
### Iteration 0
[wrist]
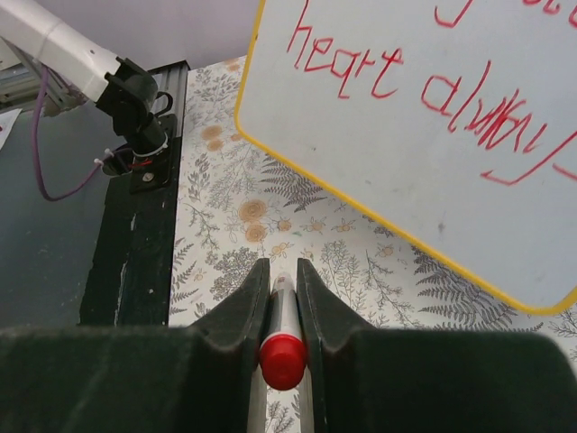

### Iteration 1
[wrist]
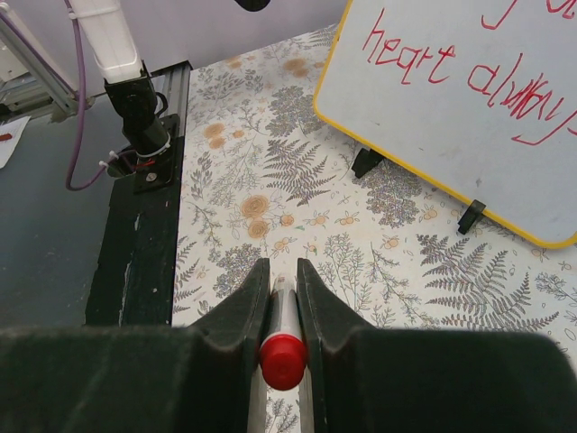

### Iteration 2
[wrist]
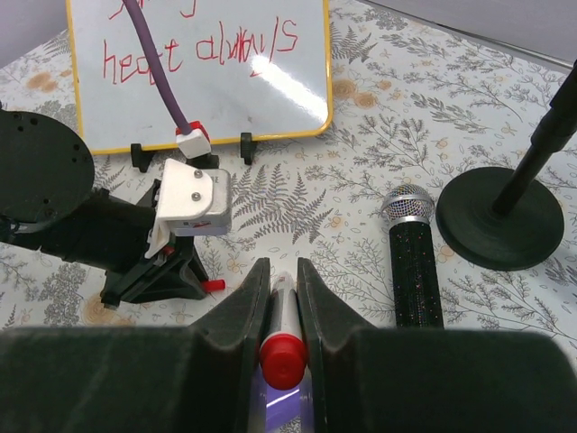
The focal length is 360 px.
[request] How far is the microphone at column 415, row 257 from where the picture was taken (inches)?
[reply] 12.4
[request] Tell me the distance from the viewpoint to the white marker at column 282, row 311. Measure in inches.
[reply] 3.8
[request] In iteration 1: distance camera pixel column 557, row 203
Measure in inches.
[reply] 13.0
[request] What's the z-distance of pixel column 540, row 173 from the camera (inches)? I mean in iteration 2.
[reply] 14.8
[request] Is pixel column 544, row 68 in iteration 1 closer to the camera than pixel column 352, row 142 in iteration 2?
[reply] yes
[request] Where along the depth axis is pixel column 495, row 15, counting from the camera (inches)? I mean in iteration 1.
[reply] 13.8
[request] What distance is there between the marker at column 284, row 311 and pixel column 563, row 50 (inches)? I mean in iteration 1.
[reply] 15.5
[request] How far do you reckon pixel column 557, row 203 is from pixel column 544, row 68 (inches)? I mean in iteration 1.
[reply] 5.2
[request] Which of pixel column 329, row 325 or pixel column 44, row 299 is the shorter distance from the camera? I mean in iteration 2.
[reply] pixel column 329, row 325
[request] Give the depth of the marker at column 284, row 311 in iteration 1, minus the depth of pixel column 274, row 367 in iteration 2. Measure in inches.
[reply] 0.9
